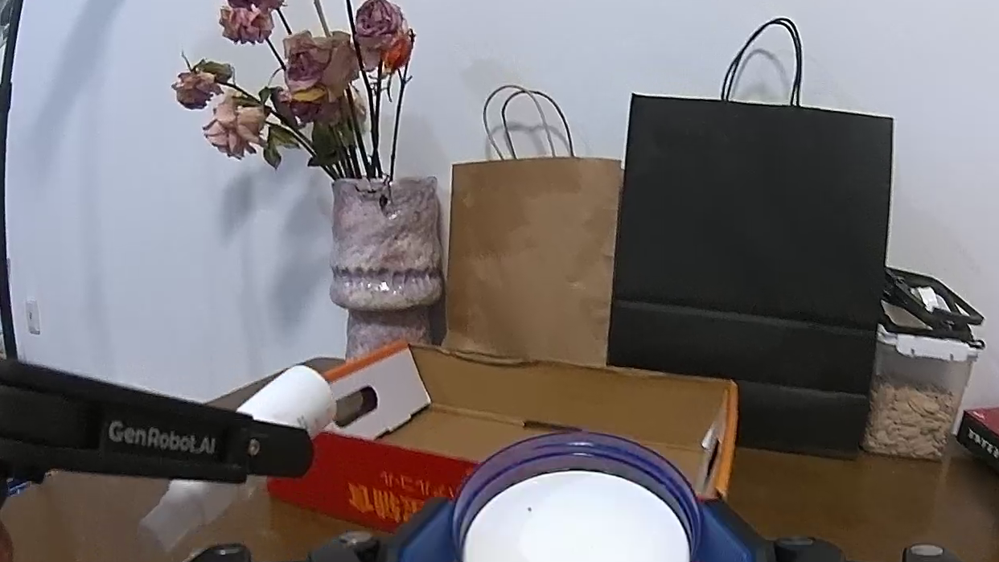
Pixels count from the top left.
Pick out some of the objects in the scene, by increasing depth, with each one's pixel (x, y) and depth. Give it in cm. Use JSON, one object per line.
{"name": "dried pink flower", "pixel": [330, 63], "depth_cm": 48.6}
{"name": "clear plastic food container", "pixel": [927, 349], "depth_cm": 48.7}
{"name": "dried pink flower", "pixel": [315, 104], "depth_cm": 50.5}
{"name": "black paper bag", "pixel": [752, 239], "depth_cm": 51.6}
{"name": "dried pink flower", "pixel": [236, 127], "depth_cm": 51.9}
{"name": "dried pink flower", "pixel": [240, 25], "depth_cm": 52.4}
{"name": "dried pink flower", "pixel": [194, 89], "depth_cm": 57.5}
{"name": "red cardboard box", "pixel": [429, 415], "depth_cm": 58.1}
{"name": "flower vase", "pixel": [387, 259], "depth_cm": 61.4}
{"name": "brown paper bag", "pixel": [532, 244], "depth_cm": 62.0}

